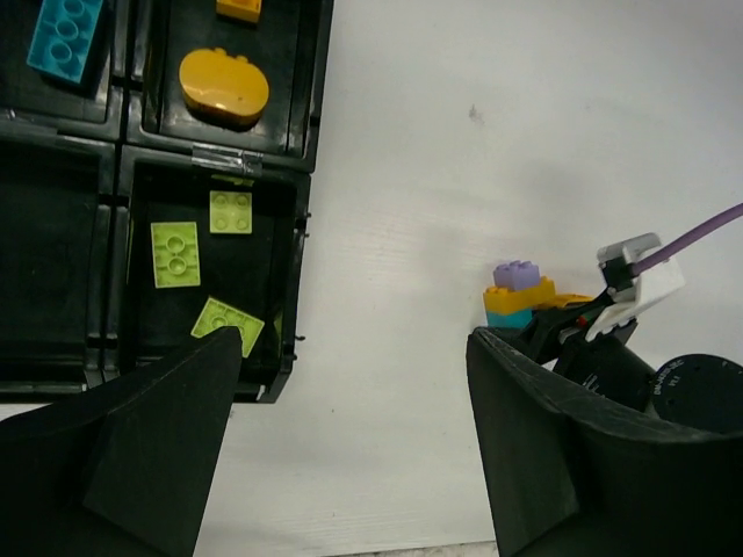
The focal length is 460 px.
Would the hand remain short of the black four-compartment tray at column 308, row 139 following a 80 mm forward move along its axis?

yes

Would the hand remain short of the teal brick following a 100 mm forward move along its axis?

yes

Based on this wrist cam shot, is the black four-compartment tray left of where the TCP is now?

yes

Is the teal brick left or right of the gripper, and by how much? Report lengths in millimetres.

left: 197

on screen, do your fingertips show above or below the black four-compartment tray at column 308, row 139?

below

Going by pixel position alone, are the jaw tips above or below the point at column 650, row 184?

below

